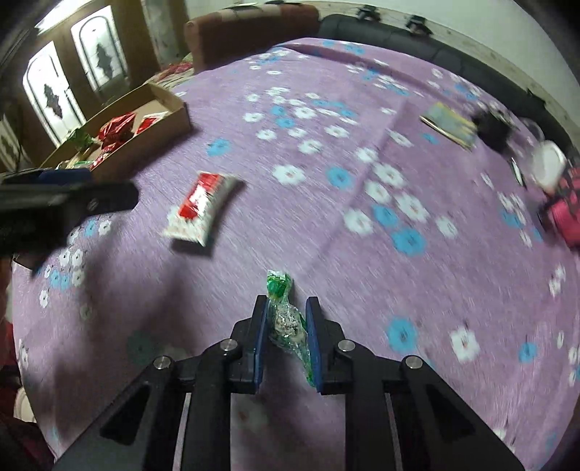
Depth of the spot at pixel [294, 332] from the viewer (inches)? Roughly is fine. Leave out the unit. 4
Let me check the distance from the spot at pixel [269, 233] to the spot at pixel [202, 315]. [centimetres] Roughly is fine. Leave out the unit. 7
